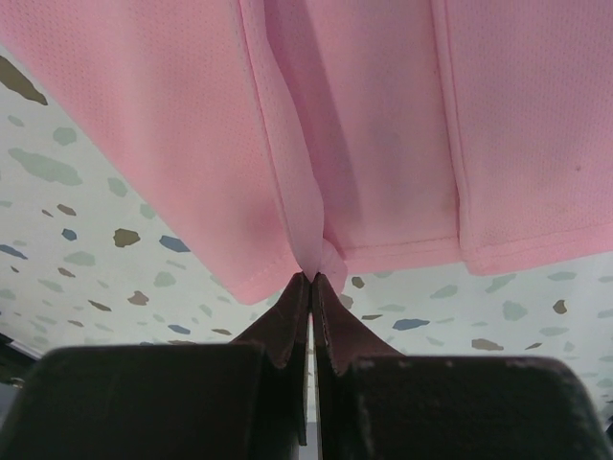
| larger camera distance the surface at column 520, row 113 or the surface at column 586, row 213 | surface at column 586, row 213 |
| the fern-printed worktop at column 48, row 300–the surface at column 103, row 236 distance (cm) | no fern-printed worktop in this image |
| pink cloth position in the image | column 364, row 144 |
